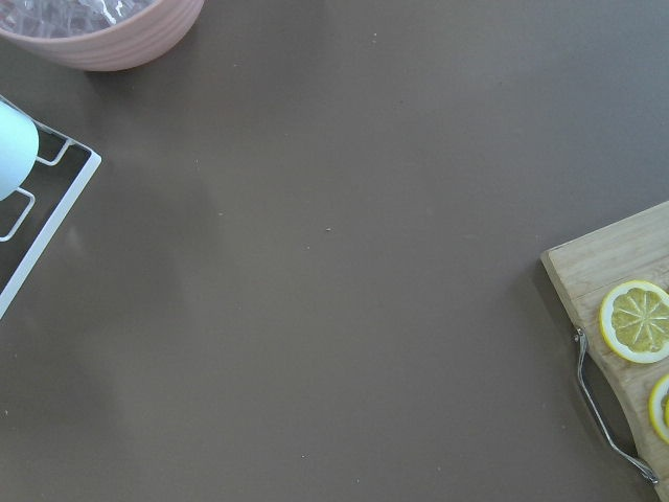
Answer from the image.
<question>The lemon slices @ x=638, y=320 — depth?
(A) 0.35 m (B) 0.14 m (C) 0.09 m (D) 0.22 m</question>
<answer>(A)</answer>
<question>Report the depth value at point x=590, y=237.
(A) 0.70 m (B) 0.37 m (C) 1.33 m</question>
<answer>(B)</answer>
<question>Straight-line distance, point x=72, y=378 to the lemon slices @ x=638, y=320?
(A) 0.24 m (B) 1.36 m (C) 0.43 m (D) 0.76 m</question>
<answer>(C)</answer>
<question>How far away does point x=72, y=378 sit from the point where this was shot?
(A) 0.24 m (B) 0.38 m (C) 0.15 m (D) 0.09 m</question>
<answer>(B)</answer>
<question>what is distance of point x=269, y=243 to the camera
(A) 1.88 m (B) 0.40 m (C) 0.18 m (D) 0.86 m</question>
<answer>(B)</answer>
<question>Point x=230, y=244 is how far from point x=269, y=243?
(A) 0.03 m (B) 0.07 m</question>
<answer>(A)</answer>
